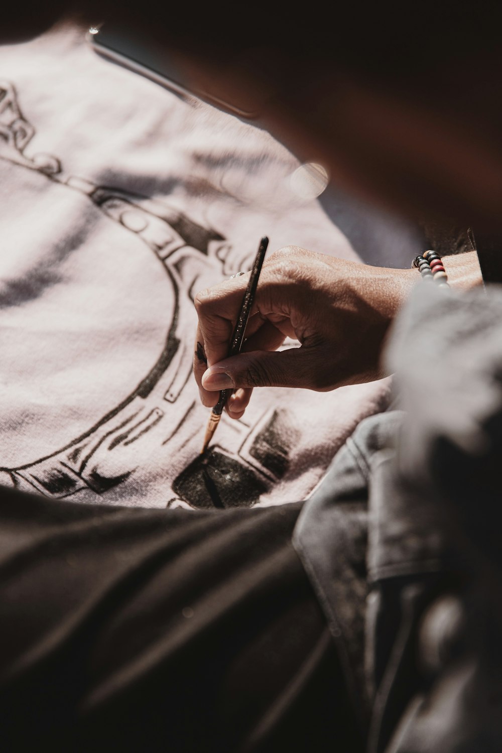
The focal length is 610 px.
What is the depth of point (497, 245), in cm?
34.1
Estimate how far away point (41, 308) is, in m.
0.430
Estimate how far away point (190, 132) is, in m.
0.522
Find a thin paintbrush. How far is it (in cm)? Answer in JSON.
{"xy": [238, 337], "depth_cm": 35.7}
